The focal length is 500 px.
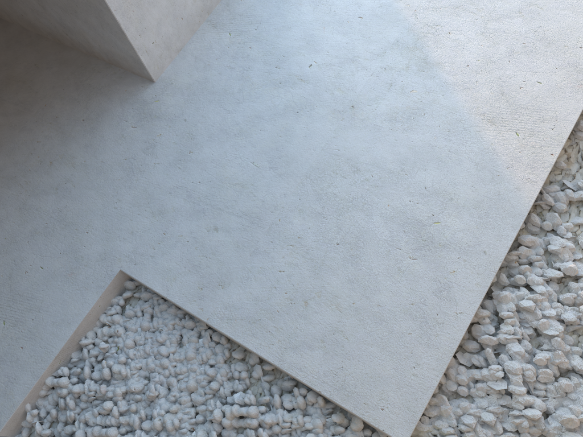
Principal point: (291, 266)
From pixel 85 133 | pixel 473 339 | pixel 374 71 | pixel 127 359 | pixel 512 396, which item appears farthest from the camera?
pixel 85 133

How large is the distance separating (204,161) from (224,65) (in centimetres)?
50

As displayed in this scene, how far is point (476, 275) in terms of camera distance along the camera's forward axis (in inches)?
64.8

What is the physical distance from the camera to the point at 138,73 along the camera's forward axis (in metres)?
2.26

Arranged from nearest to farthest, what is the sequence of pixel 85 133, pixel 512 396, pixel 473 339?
pixel 512 396 < pixel 473 339 < pixel 85 133

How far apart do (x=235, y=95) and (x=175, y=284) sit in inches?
34.1

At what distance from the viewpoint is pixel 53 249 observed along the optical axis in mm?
2002

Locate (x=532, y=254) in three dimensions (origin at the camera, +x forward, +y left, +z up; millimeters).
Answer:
(1718, -822, 39)

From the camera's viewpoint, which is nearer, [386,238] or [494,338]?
[494,338]

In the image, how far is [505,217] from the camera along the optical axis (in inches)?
67.0

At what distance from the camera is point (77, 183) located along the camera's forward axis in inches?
83.0

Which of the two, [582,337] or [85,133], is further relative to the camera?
[85,133]

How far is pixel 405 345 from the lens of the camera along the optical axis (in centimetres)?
160

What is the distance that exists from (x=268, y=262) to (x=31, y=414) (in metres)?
1.01

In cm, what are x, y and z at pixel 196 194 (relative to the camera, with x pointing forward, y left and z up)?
(197, 37, 28)

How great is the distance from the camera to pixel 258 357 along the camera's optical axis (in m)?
1.79

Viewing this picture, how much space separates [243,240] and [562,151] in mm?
1232

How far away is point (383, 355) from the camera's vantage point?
1.60m

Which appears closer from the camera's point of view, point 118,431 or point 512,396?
point 512,396

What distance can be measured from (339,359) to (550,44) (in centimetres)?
146

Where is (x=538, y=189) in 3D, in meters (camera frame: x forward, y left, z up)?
(1.72, -0.85, 0.26)

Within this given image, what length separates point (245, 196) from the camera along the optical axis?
6.33ft

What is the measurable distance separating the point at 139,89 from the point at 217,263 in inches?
38.3
